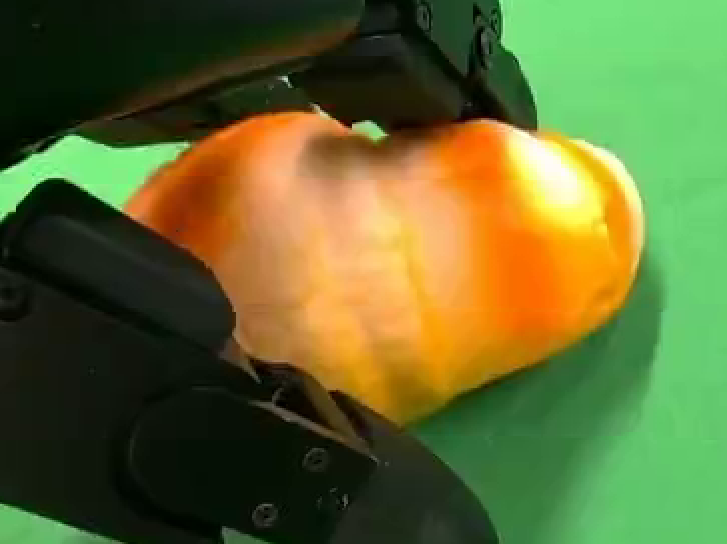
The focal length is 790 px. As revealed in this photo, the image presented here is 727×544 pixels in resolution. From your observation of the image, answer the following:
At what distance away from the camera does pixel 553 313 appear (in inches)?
5.18

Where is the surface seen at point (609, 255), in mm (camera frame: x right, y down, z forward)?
(42, -3, 135)

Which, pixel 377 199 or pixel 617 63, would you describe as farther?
pixel 617 63

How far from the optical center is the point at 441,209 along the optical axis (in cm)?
12.6

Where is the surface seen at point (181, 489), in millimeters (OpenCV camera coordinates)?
(-19, 23, 85)

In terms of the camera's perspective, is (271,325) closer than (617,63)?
Yes

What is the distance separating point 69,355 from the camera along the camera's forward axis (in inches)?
3.12

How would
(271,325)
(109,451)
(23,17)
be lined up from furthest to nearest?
(271,325) → (109,451) → (23,17)

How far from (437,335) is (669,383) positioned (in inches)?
1.80

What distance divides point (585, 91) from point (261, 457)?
0.191 m

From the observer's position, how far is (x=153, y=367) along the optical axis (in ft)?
0.272

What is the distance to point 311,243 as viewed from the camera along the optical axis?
4.82 inches

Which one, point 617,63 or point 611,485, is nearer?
point 611,485

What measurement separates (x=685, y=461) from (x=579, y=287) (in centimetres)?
3.2

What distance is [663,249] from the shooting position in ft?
0.556

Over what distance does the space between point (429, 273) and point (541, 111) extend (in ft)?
0.436

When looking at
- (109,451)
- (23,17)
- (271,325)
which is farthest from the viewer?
(271,325)

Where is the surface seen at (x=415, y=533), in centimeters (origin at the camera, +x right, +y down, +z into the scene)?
(0.6, 3.2, 9.8)

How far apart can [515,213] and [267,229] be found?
0.130 ft

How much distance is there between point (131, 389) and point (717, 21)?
0.821ft

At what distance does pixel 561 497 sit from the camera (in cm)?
12.6

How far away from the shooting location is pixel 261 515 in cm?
9.0

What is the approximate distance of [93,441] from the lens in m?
0.082
